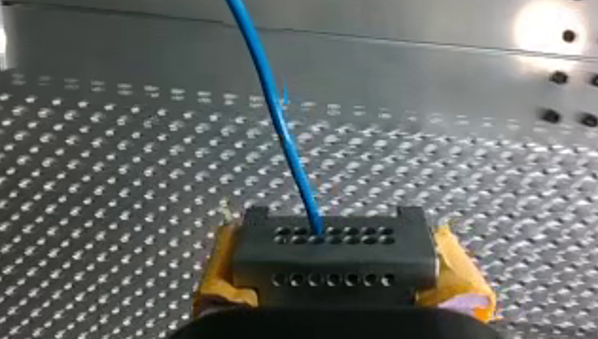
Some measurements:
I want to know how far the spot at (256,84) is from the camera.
approximately 43.5 centimetres
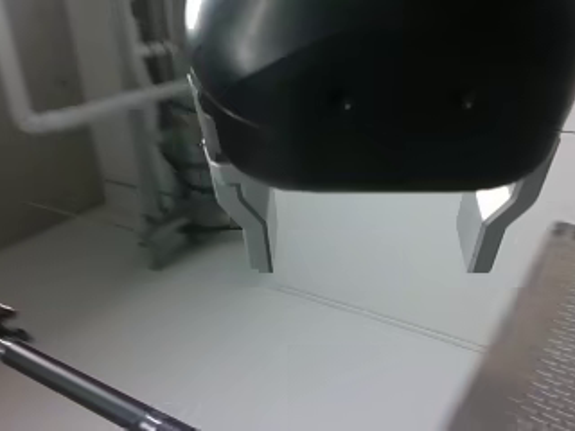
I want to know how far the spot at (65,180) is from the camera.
approximately 267.0 centimetres
